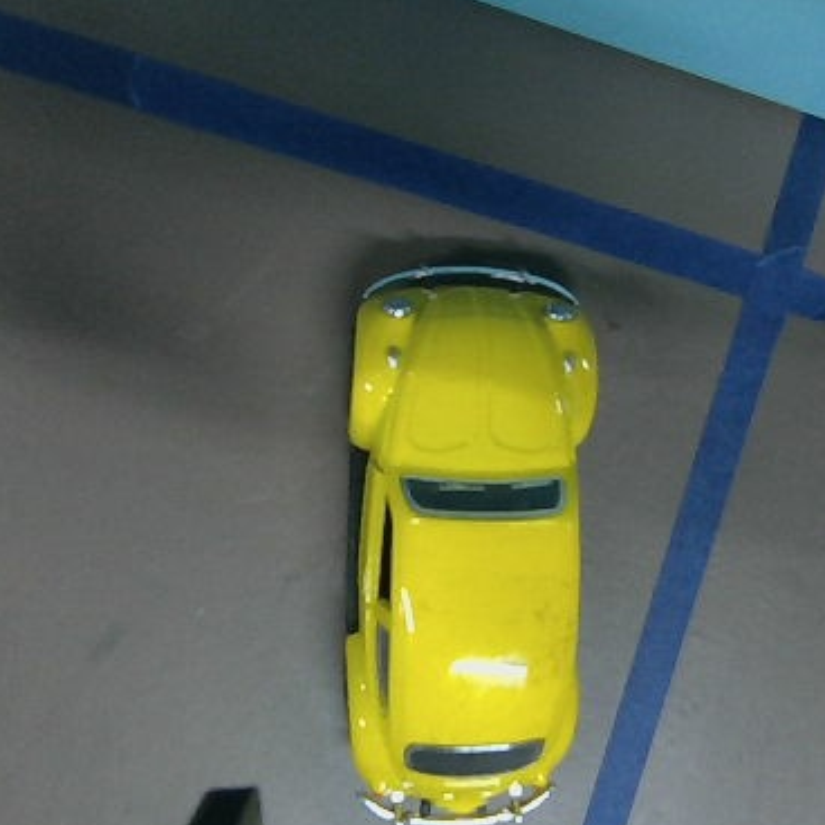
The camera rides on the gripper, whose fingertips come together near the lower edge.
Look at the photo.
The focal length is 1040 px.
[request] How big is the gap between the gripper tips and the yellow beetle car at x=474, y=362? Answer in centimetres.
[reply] 8.0 cm
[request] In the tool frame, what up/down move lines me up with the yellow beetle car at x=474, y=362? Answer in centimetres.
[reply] 6.8 cm up
